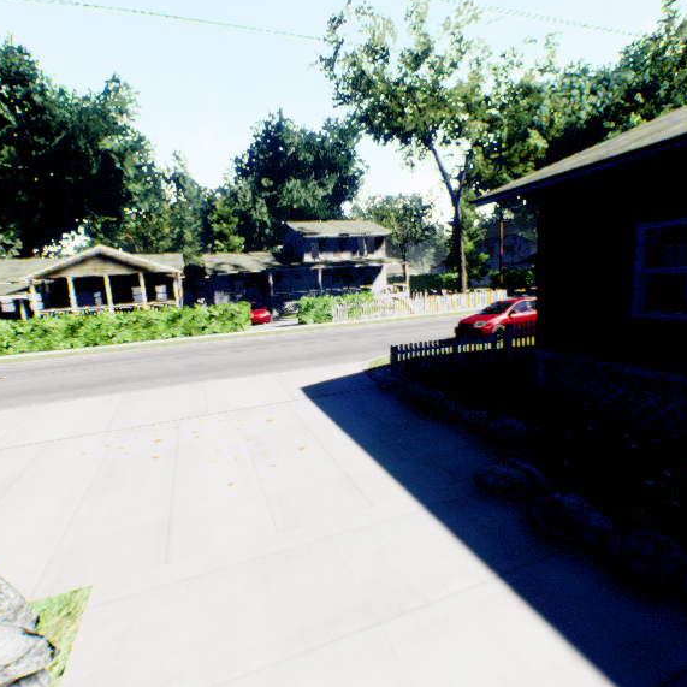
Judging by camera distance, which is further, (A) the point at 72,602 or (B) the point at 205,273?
(B) the point at 205,273

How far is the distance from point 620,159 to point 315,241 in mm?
39318

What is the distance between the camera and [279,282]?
42.5 metres

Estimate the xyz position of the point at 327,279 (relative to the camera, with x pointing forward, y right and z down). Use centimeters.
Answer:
(4479, -190, -745)

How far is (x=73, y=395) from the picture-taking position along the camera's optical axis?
11380mm

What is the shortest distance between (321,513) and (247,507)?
41.1 inches

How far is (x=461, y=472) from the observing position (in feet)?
19.1

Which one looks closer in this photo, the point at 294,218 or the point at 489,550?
the point at 489,550

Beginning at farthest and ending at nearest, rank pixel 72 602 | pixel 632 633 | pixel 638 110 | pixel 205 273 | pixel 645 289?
pixel 638 110
pixel 205 273
pixel 645 289
pixel 72 602
pixel 632 633

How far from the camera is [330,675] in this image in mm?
2922

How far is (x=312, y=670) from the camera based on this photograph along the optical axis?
296 cm

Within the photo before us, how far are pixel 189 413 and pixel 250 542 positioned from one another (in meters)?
5.44

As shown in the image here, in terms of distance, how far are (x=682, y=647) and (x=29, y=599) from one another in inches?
228

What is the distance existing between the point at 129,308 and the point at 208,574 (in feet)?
116

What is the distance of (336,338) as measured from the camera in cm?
1968

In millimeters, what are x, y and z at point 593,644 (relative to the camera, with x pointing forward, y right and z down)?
(3089, 1962, 2363)

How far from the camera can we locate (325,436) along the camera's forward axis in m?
7.42

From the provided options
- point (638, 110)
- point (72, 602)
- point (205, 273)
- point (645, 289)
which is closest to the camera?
point (72, 602)

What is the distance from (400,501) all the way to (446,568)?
4.13ft

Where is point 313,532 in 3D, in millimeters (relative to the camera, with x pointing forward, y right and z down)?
(4590, -366, 2251)

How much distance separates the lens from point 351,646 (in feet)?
10.3

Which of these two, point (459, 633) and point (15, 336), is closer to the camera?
point (459, 633)

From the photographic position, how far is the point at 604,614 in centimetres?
335
